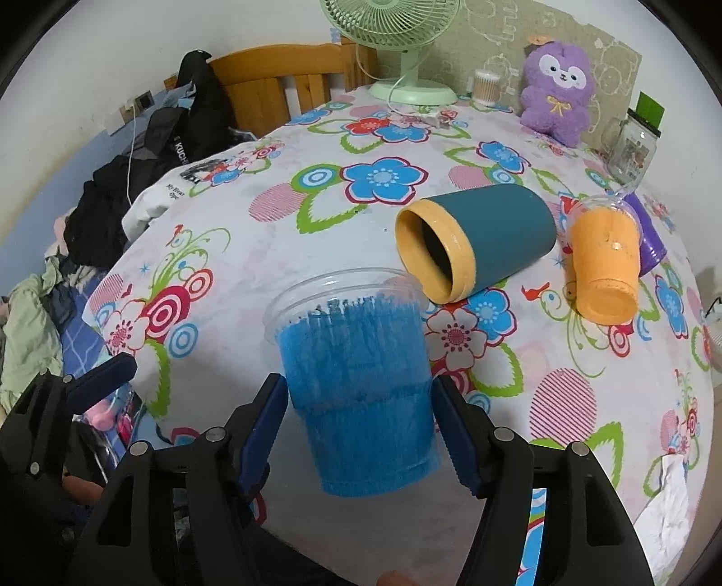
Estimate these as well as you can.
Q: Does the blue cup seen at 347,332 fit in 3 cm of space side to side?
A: no
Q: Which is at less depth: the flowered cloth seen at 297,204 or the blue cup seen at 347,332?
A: the blue cup
